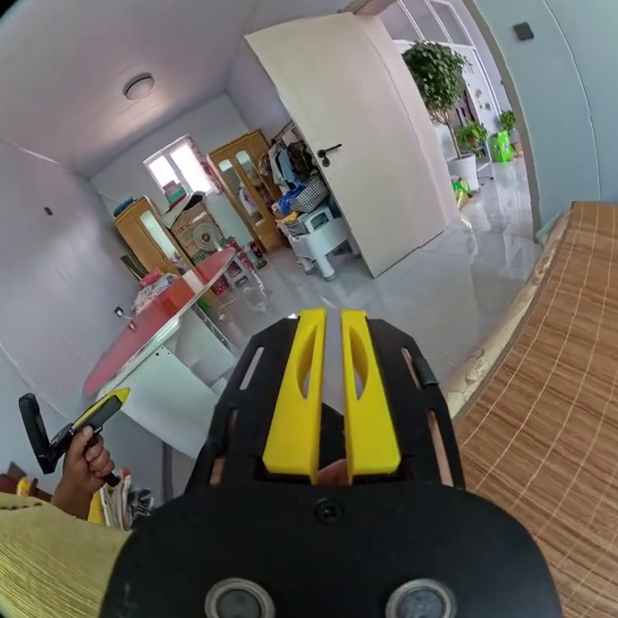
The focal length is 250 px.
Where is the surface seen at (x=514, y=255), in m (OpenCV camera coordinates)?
(1.301, -0.368, 1.251)

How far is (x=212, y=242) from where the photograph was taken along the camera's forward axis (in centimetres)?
347.8

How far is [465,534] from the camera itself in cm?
3.2

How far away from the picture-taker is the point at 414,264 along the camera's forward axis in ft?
5.68

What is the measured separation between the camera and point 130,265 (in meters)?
2.99

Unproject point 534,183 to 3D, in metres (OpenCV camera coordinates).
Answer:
(1.308, -0.781, 1.005)

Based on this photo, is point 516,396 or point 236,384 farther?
point 516,396

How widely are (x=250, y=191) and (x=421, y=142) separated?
105.42 inches

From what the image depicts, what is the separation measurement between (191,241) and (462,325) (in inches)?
138.10

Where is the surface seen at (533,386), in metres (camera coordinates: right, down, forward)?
(0.366, 0.124, 0.295)

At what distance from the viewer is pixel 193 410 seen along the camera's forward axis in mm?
946

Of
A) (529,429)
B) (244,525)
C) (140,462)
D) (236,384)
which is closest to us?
(244,525)

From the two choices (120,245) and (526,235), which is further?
(120,245)

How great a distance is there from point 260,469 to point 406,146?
2089 mm

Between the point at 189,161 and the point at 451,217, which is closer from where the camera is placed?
the point at 451,217

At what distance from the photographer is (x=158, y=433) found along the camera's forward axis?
34.80 inches

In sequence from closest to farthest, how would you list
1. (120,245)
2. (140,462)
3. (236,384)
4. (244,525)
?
1. (244,525)
2. (236,384)
3. (140,462)
4. (120,245)

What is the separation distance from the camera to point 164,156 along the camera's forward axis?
10.674ft

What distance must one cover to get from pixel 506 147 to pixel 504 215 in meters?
2.24

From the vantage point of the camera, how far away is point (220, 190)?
11.823ft

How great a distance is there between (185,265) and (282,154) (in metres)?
2.03

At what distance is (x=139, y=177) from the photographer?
10.508ft

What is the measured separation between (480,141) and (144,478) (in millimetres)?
4290
